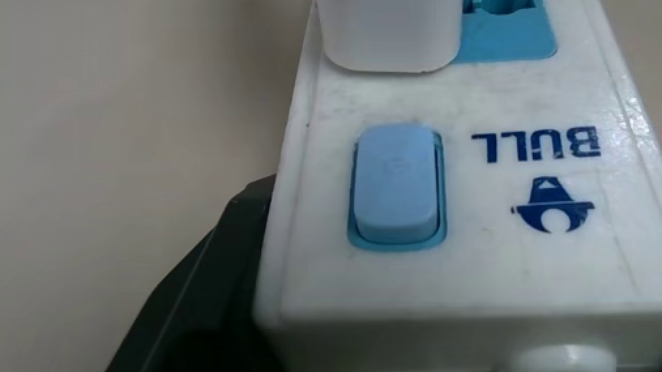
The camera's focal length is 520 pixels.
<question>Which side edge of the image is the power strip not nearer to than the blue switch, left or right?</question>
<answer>left</answer>
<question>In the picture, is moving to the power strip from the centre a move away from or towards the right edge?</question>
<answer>towards</answer>
